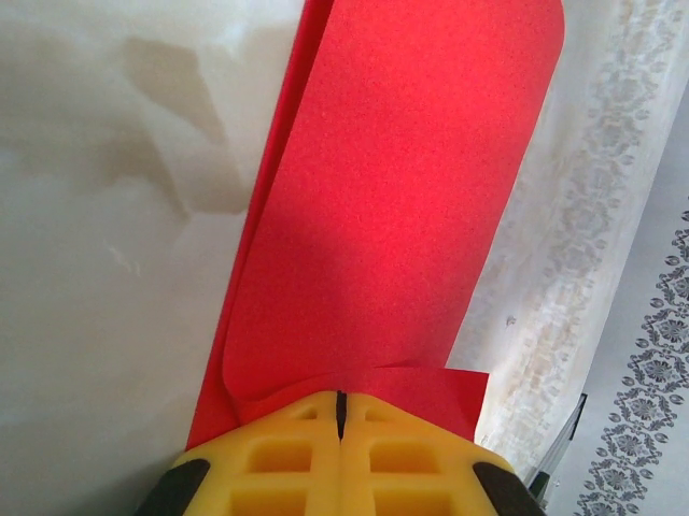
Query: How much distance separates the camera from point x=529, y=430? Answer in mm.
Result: Close to 320 millimetres.
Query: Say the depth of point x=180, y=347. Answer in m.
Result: Somewhere near 0.061 metres.
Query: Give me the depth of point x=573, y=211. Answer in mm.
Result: Roughly 224 millimetres.
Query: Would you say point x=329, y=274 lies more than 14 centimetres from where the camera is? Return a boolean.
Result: False
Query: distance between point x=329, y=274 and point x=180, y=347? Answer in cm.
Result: Best guess: 3.2 centimetres.
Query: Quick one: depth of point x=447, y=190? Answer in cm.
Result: The camera is 10.7 centimetres from point x=447, y=190.
